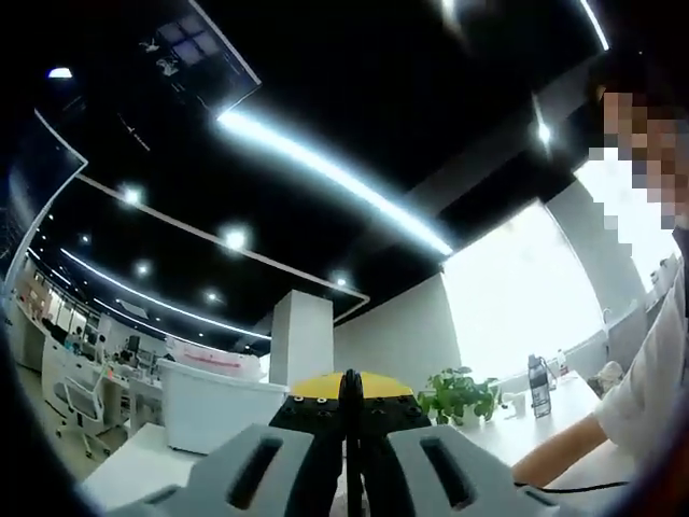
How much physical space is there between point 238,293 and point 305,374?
206.9 centimetres

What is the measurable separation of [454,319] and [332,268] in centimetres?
186.2

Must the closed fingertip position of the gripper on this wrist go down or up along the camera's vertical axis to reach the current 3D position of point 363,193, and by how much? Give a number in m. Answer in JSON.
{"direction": "up", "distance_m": 0.666}

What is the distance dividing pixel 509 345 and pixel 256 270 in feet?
11.950

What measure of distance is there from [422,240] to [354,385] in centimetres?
297.1

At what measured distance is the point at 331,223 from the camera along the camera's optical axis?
269.7 cm

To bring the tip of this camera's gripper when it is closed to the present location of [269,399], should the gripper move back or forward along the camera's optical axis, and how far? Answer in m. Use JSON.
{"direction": "forward", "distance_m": 0.450}

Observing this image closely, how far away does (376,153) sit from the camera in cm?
202.9

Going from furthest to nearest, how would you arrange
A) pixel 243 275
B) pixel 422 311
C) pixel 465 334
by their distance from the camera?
1. pixel 243 275
2. pixel 422 311
3. pixel 465 334

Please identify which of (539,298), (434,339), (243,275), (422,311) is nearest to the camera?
(539,298)

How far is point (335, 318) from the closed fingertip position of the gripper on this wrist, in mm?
4487

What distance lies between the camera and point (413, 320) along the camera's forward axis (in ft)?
10.391

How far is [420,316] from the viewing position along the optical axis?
310.4 cm

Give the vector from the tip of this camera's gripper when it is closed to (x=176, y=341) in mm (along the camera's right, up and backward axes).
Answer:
(-576, -210, -418)

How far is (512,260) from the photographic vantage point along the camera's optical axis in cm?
226.1

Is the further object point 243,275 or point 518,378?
point 243,275

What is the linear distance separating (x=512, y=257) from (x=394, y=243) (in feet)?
5.163

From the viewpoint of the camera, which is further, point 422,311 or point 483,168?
point 422,311

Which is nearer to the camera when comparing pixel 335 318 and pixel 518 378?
pixel 518 378

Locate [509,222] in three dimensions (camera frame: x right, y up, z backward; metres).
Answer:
(2.051, 0.521, -2.421)

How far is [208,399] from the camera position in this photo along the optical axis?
0.455 meters

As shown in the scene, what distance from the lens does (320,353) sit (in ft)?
9.777

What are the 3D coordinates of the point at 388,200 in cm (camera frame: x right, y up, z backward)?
(33.0, 57.2, -204.8)

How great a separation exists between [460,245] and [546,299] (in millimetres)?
1499

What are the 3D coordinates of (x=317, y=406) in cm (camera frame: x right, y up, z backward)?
(-1.3, -5.3, -7.1)

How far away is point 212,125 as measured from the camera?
5.252ft

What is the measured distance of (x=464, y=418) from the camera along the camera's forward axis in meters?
0.759
